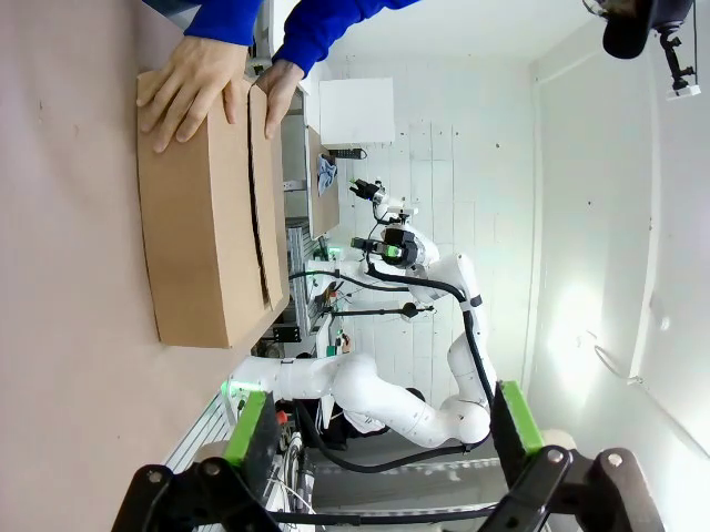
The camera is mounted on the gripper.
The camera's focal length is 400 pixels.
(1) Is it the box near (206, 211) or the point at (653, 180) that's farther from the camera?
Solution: the point at (653, 180)
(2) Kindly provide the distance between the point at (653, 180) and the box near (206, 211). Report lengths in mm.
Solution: About 2135mm apart.
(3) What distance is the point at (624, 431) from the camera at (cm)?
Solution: Approximately 192.7cm.
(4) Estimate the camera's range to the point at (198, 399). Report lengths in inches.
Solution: Looks like 22.5in.
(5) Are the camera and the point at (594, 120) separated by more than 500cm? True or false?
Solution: False.
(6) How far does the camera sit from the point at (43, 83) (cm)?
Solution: The point at (43, 83) sits about 25.3cm away.
